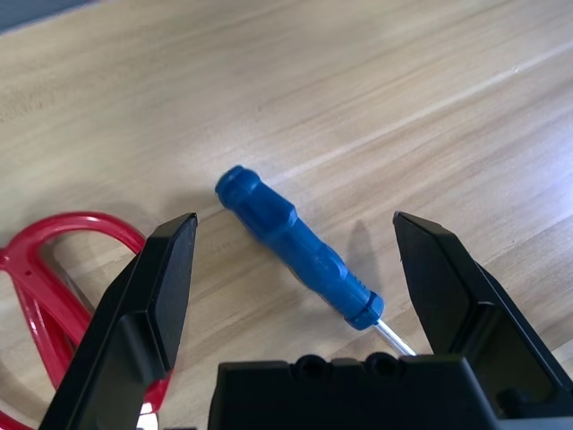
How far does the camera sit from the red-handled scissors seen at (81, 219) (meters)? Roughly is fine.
Looking through the camera, the red-handled scissors seen at (81, 219) is about 0.14 meters away.

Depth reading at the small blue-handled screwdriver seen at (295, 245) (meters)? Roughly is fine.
The distance between the lens and the small blue-handled screwdriver seen at (295, 245) is 0.14 meters.

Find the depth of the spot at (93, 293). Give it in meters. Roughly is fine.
Looking through the camera, the spot at (93, 293) is about 0.14 meters away.

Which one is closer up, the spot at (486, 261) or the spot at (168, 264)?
Between the spot at (486, 261) and the spot at (168, 264), the one closer to the camera is the spot at (168, 264).

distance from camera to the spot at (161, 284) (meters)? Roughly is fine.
Measured from the camera, the spot at (161, 284) is 0.09 meters away.

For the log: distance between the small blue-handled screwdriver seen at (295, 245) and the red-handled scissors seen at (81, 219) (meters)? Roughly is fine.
The vector from the small blue-handled screwdriver seen at (295, 245) to the red-handled scissors seen at (81, 219) has a length of 0.09 meters.

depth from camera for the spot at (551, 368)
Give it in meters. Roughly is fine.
The spot at (551, 368) appears at a camera distance of 0.07 meters.

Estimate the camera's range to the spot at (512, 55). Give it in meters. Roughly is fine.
Seen from the camera, the spot at (512, 55) lies at a depth of 0.17 meters.

